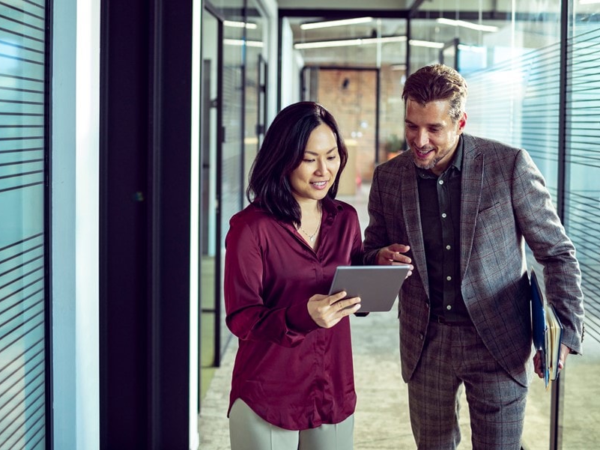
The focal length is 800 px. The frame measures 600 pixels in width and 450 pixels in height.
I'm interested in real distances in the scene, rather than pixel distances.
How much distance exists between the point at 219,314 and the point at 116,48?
2.27 metres

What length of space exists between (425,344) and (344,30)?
6852 millimetres

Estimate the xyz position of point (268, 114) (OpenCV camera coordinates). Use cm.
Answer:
(-32, -113, 815)

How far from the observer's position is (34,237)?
240 cm

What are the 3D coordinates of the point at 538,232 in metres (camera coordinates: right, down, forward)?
(0.64, 0.02, 2.14)

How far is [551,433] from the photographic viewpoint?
314 cm

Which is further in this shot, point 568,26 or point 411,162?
point 568,26

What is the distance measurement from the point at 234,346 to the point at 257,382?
3.90 metres

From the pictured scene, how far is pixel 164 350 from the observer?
341 centimetres

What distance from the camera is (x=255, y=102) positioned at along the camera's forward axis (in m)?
6.87

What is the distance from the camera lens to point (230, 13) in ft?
16.5

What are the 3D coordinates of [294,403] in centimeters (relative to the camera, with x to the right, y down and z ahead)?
(-1, 43, 192)

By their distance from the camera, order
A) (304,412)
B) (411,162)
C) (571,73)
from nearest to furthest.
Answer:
(304,412)
(411,162)
(571,73)

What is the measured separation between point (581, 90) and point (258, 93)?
4448 mm

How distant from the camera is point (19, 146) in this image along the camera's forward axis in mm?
2259

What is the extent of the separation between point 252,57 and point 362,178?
17.9 ft

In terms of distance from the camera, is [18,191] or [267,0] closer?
[18,191]

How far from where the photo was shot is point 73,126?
2565 millimetres

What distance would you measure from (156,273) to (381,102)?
22.9 ft

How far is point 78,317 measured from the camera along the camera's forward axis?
2.64 metres

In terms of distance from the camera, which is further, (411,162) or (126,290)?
(126,290)

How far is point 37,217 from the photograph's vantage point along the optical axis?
244 centimetres

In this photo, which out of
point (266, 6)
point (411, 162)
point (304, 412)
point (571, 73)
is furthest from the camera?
point (266, 6)
